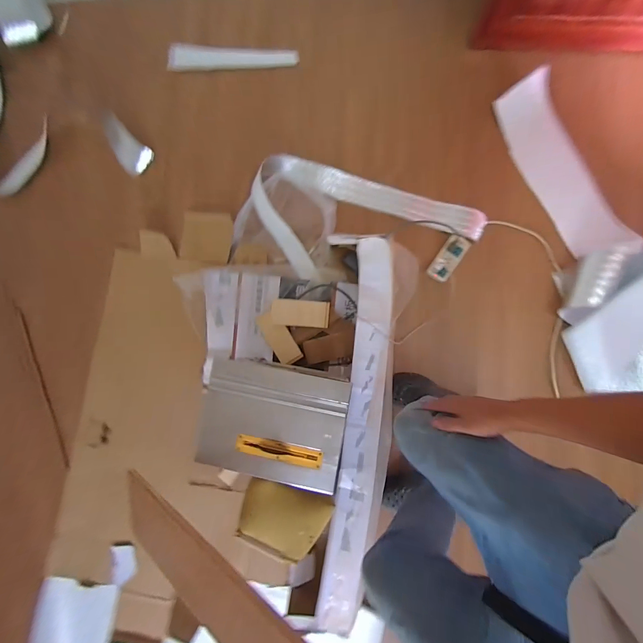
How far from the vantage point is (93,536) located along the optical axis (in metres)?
1.062

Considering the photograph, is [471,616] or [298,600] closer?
[471,616]

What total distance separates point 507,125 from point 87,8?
178.0 cm

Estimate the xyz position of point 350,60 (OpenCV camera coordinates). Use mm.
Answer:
(114, -1030, 1235)

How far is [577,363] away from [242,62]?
1633 millimetres

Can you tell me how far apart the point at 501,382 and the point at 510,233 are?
0.499 meters

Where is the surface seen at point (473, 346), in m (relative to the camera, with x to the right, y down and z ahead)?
(0.514, 0.085, 1.060)

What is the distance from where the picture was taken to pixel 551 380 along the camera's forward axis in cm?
100.7

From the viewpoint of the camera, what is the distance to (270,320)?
1113 millimetres

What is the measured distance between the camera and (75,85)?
1.284m

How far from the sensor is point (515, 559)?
43.8 centimetres

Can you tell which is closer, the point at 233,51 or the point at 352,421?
the point at 352,421

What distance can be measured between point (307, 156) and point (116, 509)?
1.444m

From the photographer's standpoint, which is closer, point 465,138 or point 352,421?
point 352,421

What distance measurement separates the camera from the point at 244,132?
4.133 ft

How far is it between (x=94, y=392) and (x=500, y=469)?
1263mm

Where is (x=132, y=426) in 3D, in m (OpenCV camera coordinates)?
(-0.703, 0.391, 1.166)

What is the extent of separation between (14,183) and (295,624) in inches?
66.29

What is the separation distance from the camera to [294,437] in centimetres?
91.9

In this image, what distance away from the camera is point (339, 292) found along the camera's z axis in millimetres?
1112

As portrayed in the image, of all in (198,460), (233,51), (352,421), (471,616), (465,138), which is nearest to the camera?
(471,616)

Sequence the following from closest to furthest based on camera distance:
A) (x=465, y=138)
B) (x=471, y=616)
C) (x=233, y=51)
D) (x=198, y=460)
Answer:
(x=471, y=616) → (x=198, y=460) → (x=465, y=138) → (x=233, y=51)

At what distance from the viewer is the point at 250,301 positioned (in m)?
1.134
